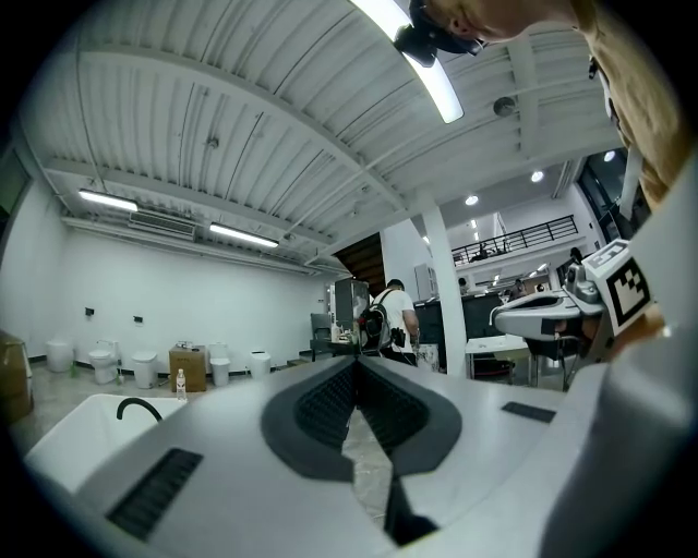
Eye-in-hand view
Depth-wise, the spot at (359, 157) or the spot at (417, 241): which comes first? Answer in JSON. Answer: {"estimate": "spot at (359, 157)"}
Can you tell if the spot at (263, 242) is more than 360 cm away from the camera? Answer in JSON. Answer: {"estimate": false}
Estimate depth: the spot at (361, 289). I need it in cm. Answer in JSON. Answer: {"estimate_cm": 335}
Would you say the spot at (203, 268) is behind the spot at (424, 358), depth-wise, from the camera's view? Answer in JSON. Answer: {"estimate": true}
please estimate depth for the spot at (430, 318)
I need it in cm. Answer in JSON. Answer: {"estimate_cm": 215}
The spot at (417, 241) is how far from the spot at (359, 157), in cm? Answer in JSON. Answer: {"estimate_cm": 304}
